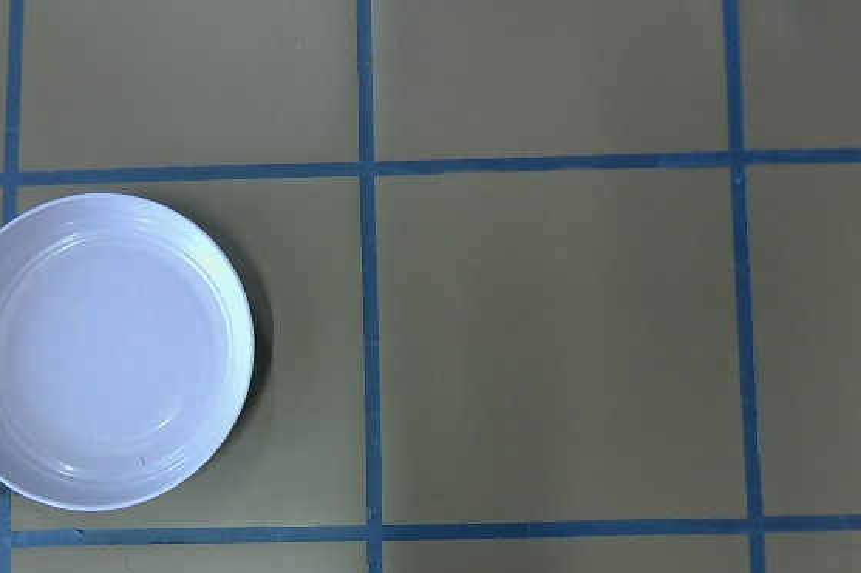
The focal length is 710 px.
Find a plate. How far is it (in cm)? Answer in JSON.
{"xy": [96, 332], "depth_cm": 46.4}
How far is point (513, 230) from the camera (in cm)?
46.5
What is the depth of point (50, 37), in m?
0.485
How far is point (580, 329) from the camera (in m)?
0.459
